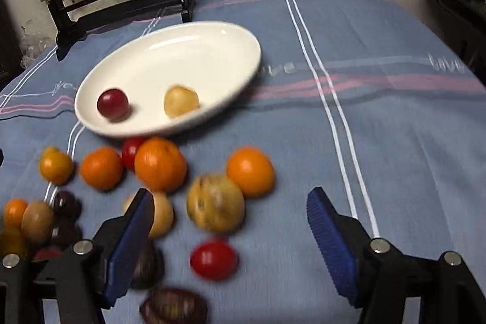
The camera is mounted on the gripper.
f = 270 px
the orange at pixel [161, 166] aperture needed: 0.05 meters
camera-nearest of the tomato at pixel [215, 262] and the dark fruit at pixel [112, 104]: The tomato
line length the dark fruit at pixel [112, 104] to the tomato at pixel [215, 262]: 0.21 meters
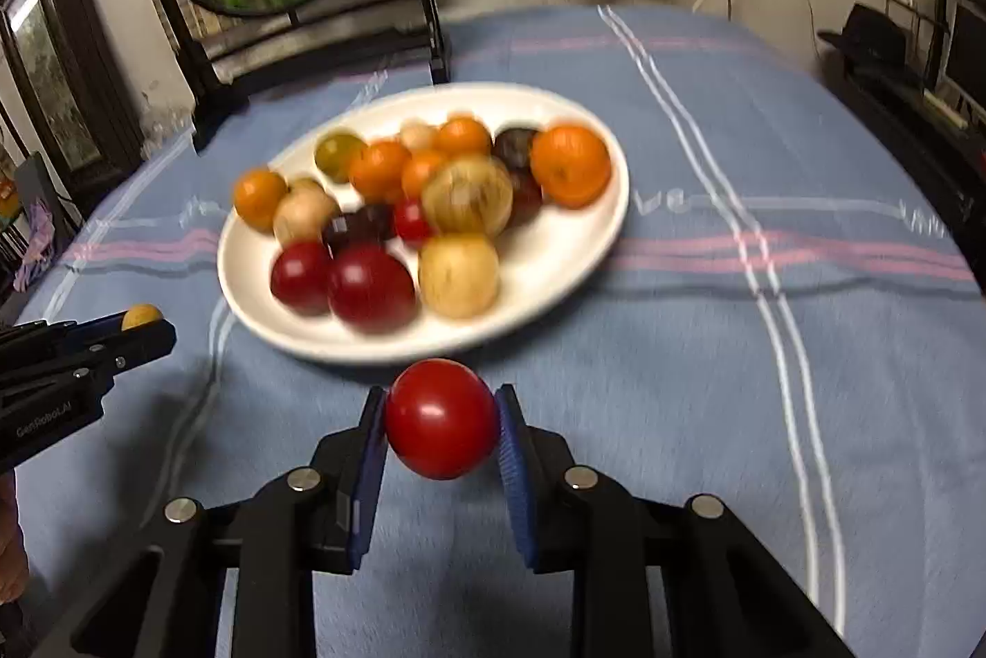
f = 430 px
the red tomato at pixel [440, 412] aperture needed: 0.03 meters
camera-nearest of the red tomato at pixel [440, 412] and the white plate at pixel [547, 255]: The red tomato
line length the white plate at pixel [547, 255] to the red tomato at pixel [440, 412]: 0.14 meters
